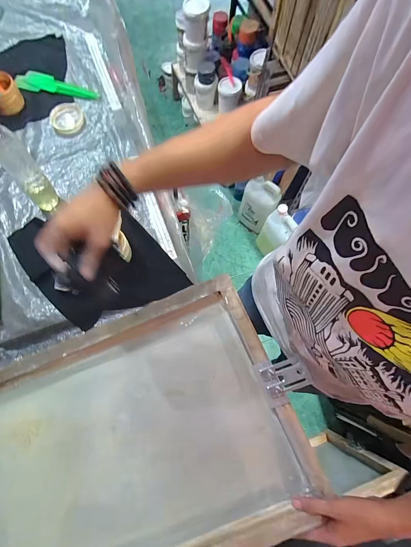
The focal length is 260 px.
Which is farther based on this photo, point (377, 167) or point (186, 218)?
point (186, 218)

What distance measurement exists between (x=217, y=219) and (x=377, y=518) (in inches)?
57.48

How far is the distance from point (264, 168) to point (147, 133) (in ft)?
1.511

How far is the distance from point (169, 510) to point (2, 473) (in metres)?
0.335

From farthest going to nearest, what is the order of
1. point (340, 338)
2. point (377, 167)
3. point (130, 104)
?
1. point (130, 104)
2. point (340, 338)
3. point (377, 167)

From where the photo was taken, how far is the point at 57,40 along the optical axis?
0.975 m

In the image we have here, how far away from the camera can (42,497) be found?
399 millimetres

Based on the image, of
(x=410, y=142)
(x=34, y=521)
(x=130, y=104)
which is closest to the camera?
(x=410, y=142)

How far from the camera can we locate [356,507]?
36.9 centimetres

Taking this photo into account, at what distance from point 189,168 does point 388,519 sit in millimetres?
565

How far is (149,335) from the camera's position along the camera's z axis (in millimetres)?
536

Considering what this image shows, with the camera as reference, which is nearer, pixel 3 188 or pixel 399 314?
pixel 399 314

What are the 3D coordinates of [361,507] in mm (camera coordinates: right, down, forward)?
(236, 363, 369)

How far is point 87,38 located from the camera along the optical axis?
94.7 centimetres

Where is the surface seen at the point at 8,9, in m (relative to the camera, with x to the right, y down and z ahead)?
(-0.674, -0.859, 0.998)

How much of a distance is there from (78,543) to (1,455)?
228mm

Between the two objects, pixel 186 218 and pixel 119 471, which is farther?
pixel 186 218

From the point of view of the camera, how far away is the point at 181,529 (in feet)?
1.306

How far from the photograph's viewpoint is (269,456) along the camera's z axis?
454mm

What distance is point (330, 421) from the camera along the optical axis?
1344mm

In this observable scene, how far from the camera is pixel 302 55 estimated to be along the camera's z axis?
46.58 inches

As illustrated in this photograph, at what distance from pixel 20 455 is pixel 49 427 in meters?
0.072

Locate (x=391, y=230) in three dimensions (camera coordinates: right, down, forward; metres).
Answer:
(0.138, -0.026, 0.221)
